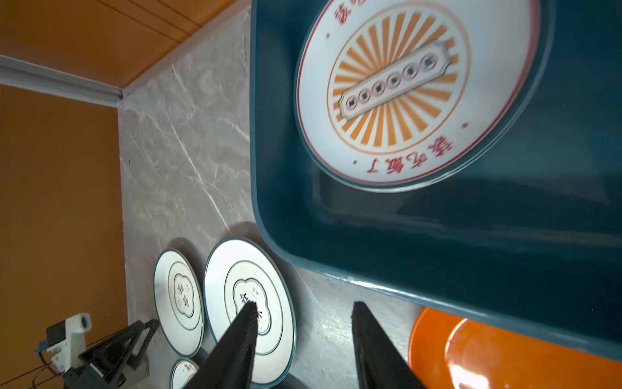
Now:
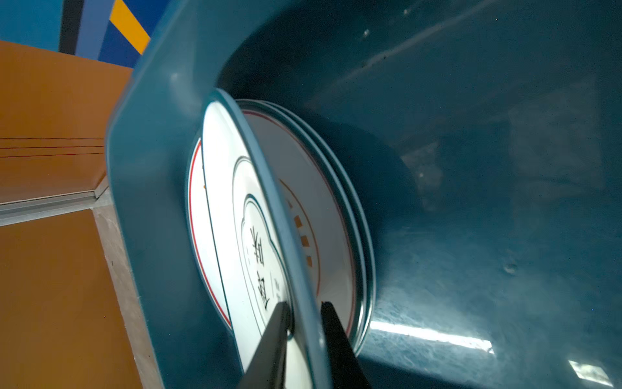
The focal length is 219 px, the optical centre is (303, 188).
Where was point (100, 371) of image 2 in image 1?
[89, 269]
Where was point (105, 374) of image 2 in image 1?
[93, 272]
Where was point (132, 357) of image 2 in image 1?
[122, 265]
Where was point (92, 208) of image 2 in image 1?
[117, 105]
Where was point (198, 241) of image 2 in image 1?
[305, 88]
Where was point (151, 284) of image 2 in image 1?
[264, 103]
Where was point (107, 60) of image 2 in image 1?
out of view
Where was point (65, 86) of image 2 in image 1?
out of view
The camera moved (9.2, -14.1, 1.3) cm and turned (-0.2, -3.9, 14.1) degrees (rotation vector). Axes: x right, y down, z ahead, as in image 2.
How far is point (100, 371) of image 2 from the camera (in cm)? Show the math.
In image 1: (89, 269)
Lens distortion: small, but non-square pixels can throw off triangulation
Depth by eye ≈ 57.3 cm
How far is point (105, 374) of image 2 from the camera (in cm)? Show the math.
In image 1: (93, 272)
Lens distortion: small, but non-square pixels can throw off triangulation
Depth by eye ≈ 57.8 cm
